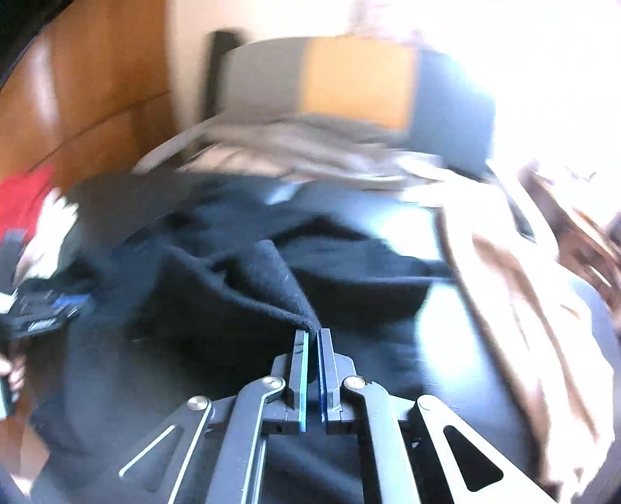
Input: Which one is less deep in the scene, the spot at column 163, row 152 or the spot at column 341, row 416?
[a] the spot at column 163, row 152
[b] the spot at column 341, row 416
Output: b
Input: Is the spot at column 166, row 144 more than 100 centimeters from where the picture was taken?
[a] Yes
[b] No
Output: b
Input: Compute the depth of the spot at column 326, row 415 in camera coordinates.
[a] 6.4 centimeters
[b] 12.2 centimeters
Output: a
